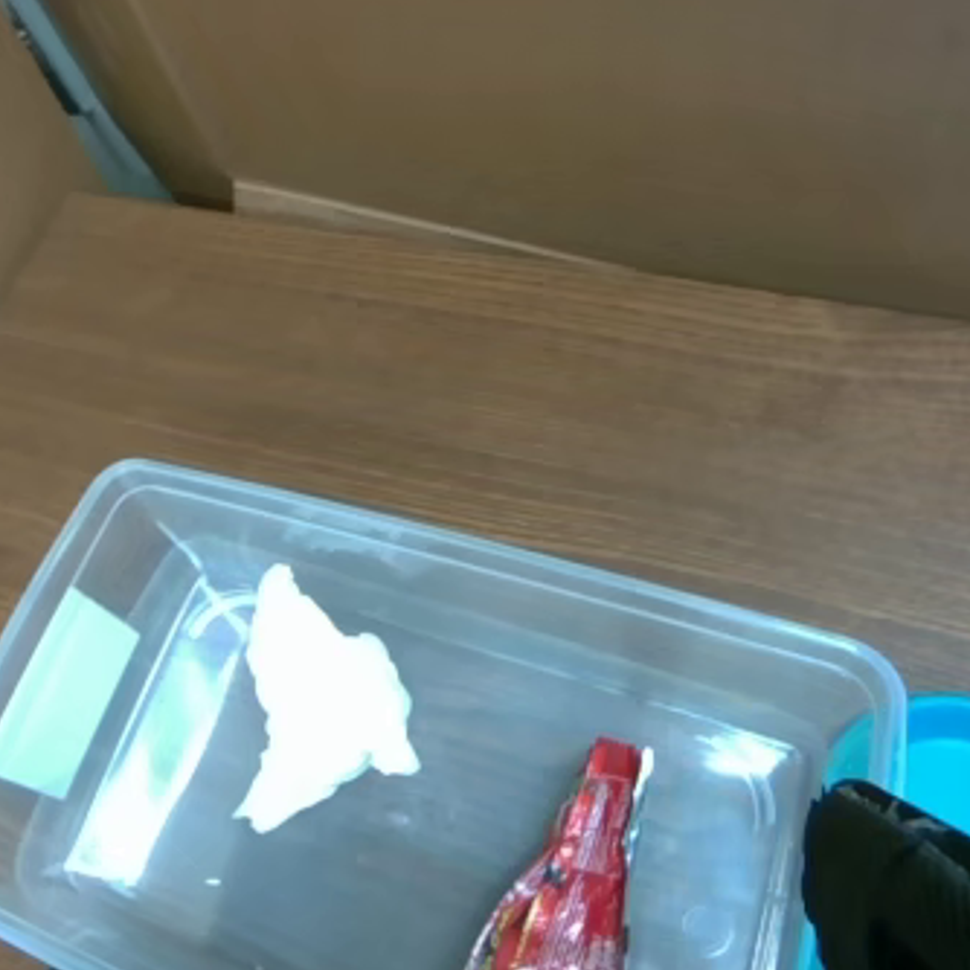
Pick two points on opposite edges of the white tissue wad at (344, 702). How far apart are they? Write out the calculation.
Physical size ≈ 6.4 cm
Endpoints: (259, 697), (409, 707)
Size in pixels = √((409 − 259)² + (707 − 697)²) = 150 px
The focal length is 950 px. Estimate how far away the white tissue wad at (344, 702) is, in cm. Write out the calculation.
Depth = focal length × physical size ÷ size in pixels = 950 × 6.4 ÷ 150 = 40.5 cm
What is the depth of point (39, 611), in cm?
38.8
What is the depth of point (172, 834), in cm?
42.9
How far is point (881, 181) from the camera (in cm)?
42.0
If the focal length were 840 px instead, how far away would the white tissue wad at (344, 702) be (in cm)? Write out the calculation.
Depth = focal length × physical size ÷ size in pixels = 840 × 6.4 ÷ 150 = 35.8 cm
